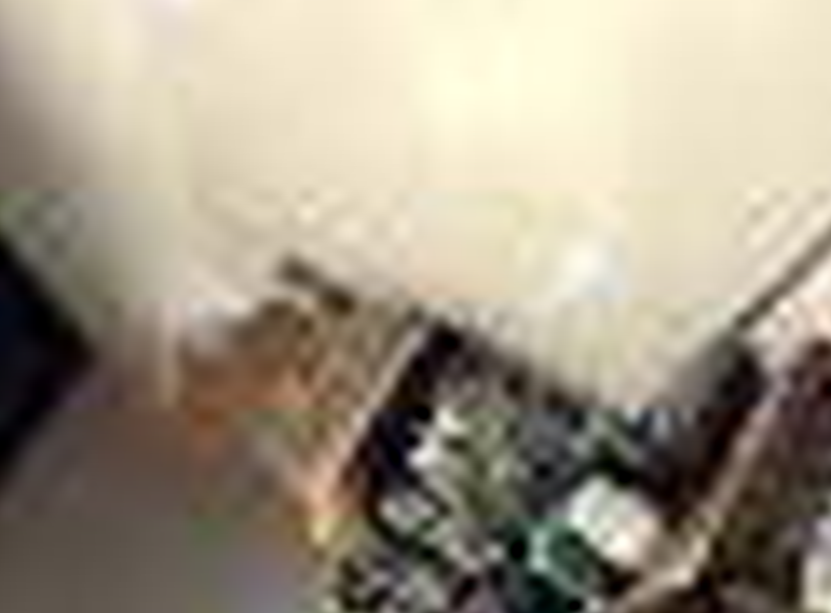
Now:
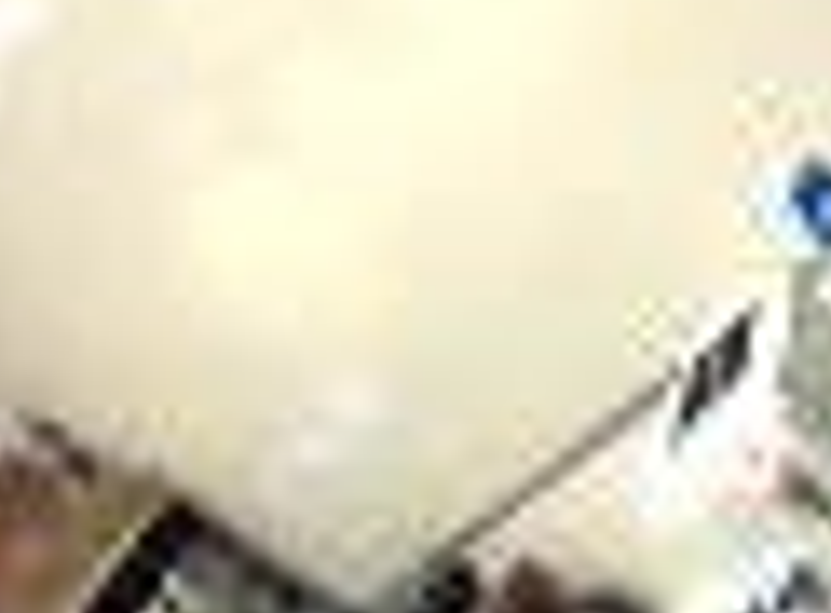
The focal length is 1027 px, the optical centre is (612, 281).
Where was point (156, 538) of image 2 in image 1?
[420, 368]
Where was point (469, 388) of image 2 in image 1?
[739, 147]
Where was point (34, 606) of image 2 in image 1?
[307, 453]
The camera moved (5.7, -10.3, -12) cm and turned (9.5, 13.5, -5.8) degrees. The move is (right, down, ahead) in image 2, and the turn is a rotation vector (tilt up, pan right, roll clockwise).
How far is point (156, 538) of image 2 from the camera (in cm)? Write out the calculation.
In image 1: (420, 368)
Lens distortion: too large to triangulate
Depth by eye: about 229.6 cm
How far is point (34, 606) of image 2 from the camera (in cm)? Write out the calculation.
In image 1: (307, 453)
Lens distortion: too large to triangulate
Depth by eye: about 203.6 cm
